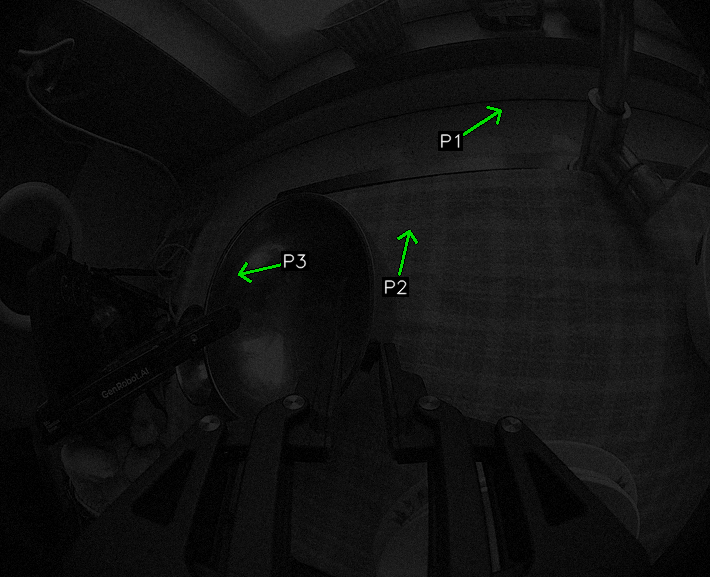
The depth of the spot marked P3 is 19.4 centimetres.
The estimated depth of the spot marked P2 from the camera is 22.9 centimetres.
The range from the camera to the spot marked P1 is 24.7 centimetres.
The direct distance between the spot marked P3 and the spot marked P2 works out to 14.3 centimetres.
